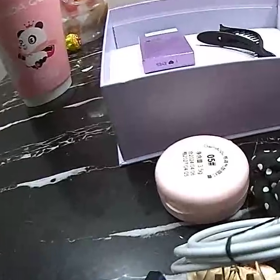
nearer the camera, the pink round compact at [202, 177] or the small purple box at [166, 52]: The pink round compact
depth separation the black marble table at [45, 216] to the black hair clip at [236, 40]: 11.3 cm
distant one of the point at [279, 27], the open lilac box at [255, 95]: The point at [279, 27]
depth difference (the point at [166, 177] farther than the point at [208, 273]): 4.7 cm
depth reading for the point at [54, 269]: 13.8 cm
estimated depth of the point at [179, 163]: 14.5 cm
